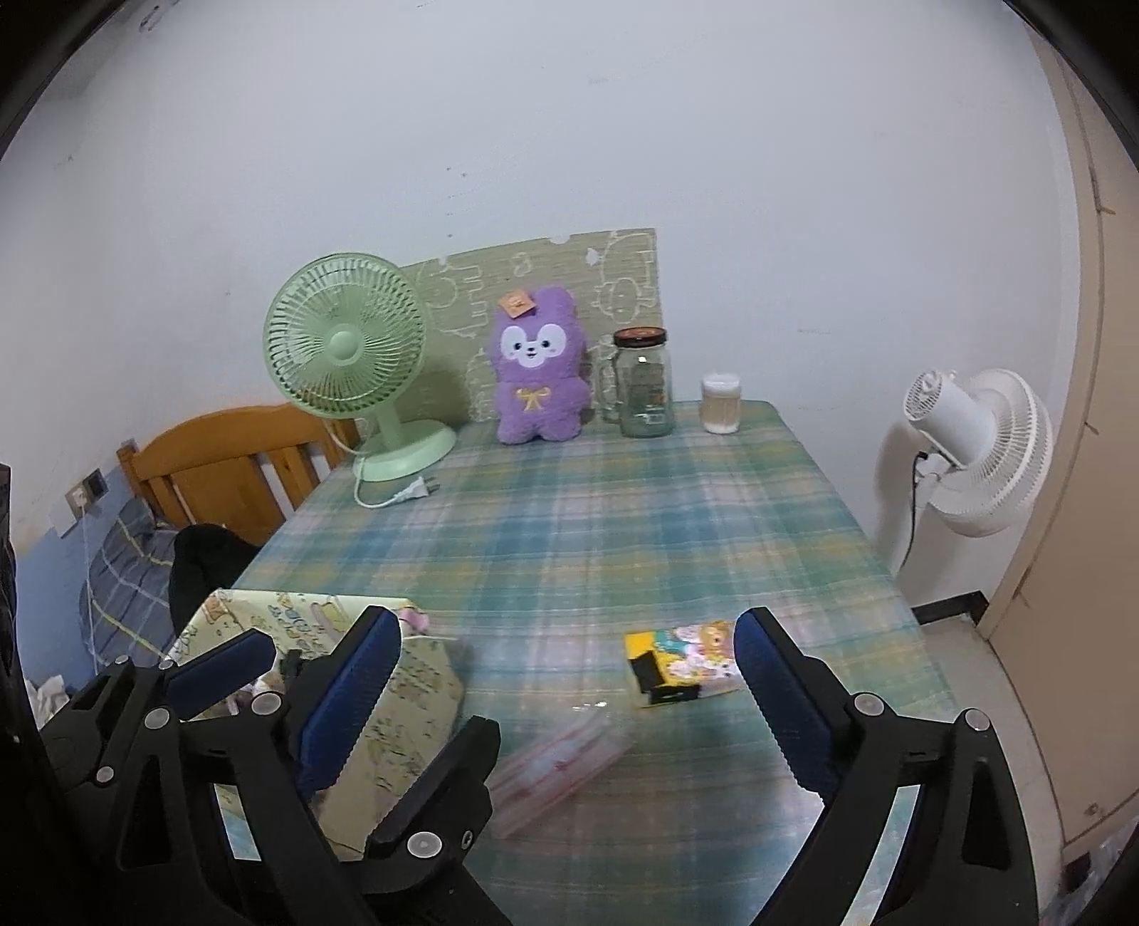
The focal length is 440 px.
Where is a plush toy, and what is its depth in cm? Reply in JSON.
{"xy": [535, 348], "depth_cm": 57.6}
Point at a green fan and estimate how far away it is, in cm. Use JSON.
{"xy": [346, 326], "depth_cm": 44.6}
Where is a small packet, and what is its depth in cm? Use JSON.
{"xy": [543, 773], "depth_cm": 21.0}
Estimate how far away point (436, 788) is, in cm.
7.8
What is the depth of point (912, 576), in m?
0.853
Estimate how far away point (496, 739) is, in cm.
10.5
